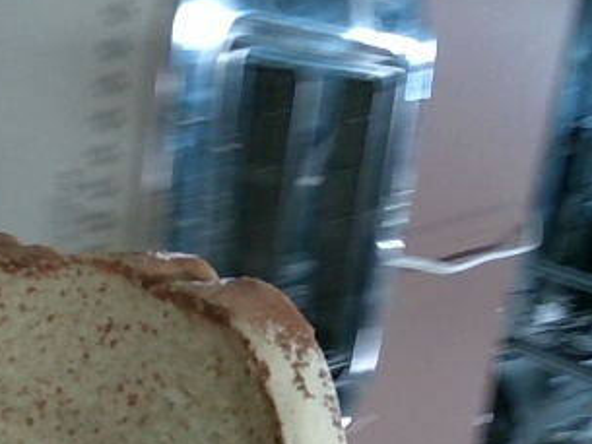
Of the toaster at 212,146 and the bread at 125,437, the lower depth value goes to the bread.
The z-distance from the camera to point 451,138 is 72 cm.
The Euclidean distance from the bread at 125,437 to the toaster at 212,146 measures 14 cm.
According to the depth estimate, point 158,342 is 16 cm from the camera.
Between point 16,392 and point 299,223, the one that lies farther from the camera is point 299,223.
